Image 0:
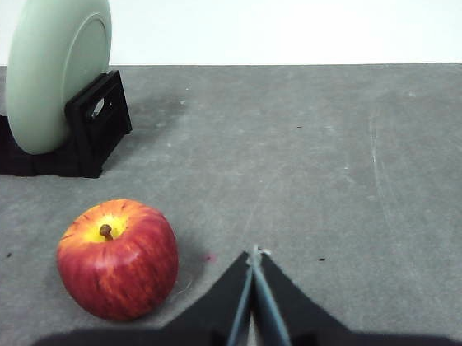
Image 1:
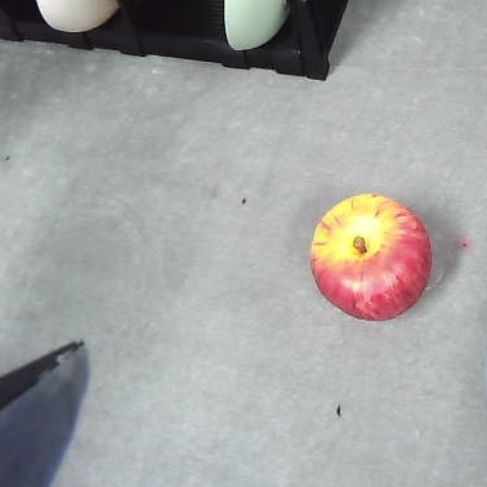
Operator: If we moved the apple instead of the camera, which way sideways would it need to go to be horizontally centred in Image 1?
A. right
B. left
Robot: B
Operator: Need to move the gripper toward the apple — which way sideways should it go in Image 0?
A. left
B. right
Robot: A
